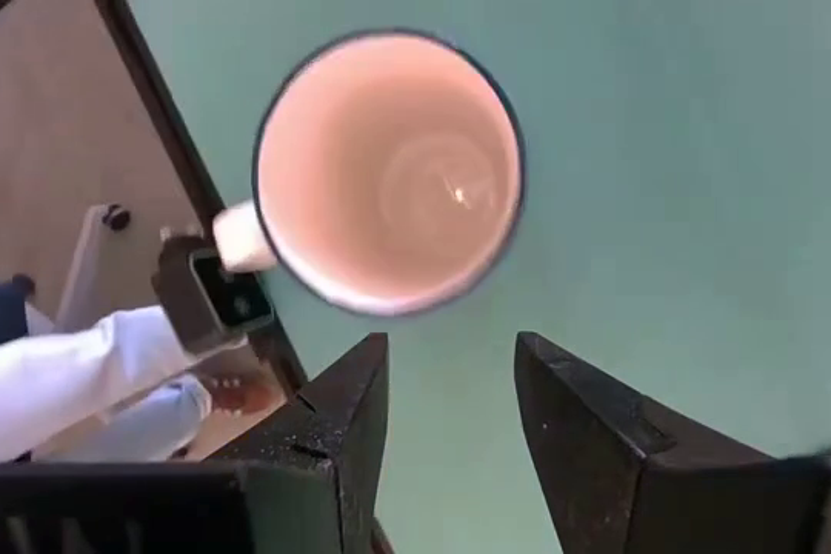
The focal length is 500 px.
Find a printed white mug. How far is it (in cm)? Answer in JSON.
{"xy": [410, 197], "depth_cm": 24.2}
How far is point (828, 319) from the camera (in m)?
0.216
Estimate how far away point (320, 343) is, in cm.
27.2
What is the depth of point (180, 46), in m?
0.276
